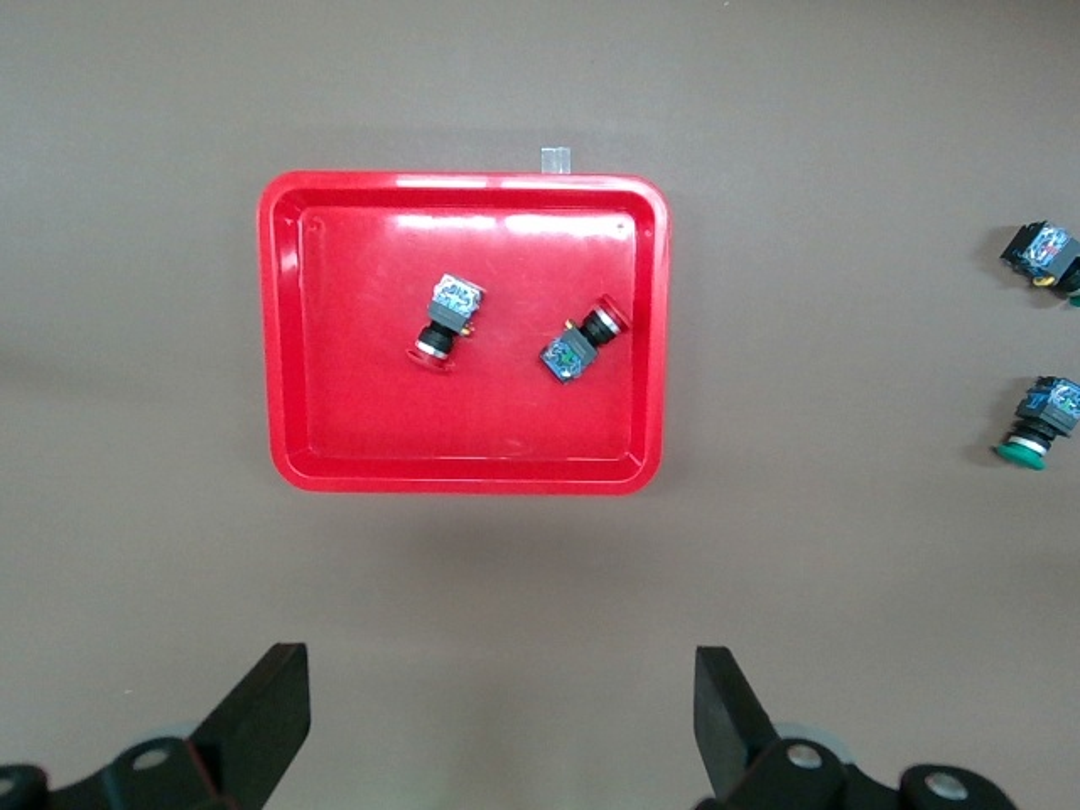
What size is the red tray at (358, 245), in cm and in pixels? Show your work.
Physical size ≈ 32.9 cm
Edges: (266, 331), (666, 335)
Apparent size = √((666 - 266)² + (335 - 331)²) = 400 px
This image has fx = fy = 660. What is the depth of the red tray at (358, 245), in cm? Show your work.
Depth = focal length × physical size / apparent size = 660 × 32.9 / 400 = 54.3 cm
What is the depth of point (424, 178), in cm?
51.8
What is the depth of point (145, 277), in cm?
55.5
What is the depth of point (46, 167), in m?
0.539
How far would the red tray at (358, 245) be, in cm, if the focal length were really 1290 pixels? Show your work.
Depth = focal length × physical size / apparent size = 1290 × 32.9 / 400 = 106.1 cm
